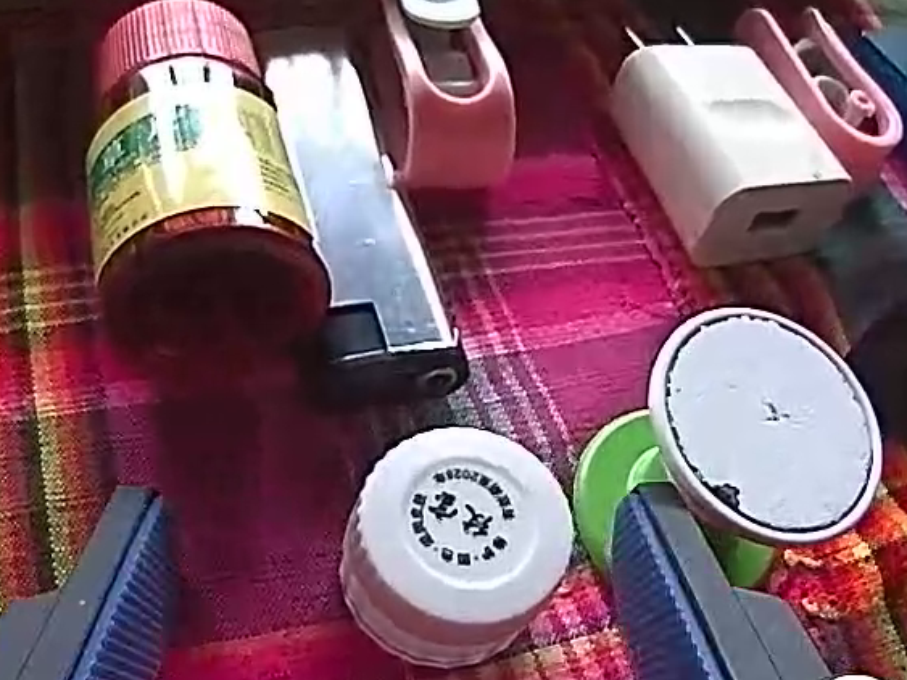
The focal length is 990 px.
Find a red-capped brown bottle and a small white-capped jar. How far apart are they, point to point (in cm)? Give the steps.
Red-capped brown bottle: pixel (194, 179), depth ≈ 12.6 cm
Small white-capped jar: pixel (458, 561), depth ≈ 11.3 cm
Offset in the image plane ≈ 5.7 cm
Depth offset = 12.6 - 11.3 = 1.3 cm
Total distance = √(offset in the image plane² + depth offset²) = √(5.7² + 1.3²) = 5.8 cm
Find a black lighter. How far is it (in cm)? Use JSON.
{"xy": [371, 228], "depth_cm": 15.5}
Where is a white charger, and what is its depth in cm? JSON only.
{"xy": [733, 155], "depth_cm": 16.5}
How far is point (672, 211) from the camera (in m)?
0.17
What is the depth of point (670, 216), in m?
0.18
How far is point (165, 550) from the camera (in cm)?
11.5
